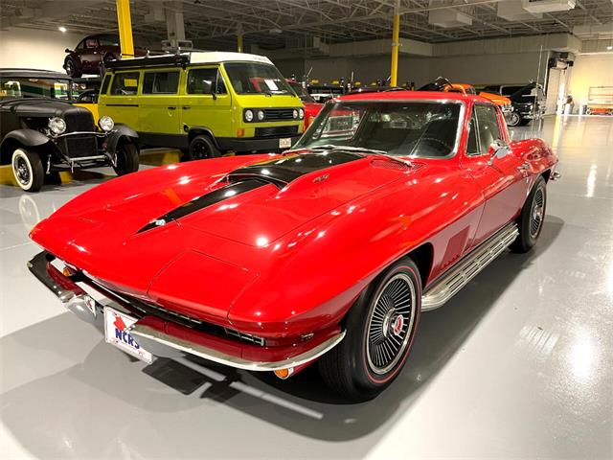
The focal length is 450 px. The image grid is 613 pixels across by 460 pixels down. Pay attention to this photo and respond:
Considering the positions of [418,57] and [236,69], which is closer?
[236,69]

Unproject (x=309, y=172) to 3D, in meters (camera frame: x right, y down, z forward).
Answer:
(0.02, -0.31, 2.44)

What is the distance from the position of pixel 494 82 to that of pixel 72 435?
30906mm

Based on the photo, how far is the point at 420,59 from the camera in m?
30.7

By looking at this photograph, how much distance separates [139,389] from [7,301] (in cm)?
146

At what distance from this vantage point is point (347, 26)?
78.6 feet

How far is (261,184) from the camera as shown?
239 centimetres

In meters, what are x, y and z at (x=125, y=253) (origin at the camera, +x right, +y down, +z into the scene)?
(-0.75, 0.10, 1.87)

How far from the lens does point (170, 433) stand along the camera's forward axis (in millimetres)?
1784

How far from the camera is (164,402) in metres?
1.96

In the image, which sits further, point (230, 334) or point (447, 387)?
point (447, 387)

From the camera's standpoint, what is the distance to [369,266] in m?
1.70

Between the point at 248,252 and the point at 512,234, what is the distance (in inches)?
95.9

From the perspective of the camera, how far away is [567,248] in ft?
13.3

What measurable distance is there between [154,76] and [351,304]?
24.4 ft

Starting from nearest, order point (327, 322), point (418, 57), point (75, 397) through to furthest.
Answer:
point (327, 322) < point (75, 397) < point (418, 57)

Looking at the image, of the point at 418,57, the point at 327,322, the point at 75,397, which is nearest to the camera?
the point at 327,322

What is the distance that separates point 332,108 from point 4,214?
3.83 m

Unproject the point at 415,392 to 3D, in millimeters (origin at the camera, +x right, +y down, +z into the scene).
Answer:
(493, 736, 2049)

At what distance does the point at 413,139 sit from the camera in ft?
9.87

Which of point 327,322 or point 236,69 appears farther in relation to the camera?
point 236,69

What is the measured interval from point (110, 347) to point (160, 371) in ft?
1.26

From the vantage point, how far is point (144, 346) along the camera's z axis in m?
1.72
